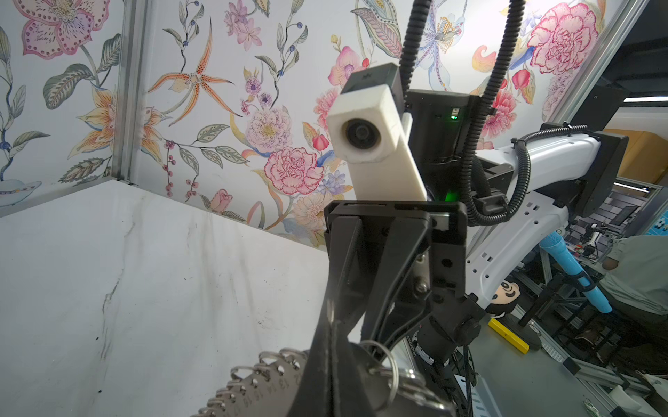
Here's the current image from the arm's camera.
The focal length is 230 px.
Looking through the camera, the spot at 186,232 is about 49cm away.
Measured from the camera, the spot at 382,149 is 13cm away.
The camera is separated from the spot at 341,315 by 14cm.
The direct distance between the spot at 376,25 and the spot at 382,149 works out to 55cm.
